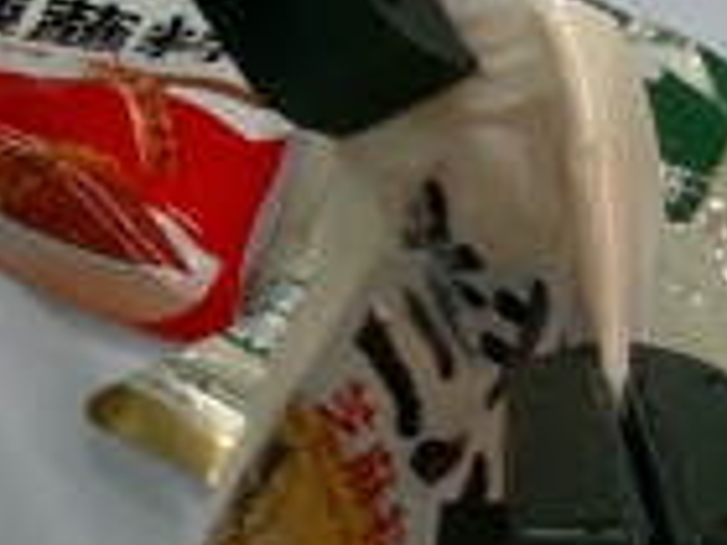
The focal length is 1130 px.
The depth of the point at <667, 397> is 9.4 centimetres.
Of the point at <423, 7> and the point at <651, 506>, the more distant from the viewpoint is the point at <423, 7>.
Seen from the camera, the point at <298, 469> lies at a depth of 15.0 centimetres.
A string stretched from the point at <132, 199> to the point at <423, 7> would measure 16.3 centimetres.
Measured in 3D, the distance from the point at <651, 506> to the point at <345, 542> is 6.2 centimetres.
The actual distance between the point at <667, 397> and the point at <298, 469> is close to 6.8 centimetres.
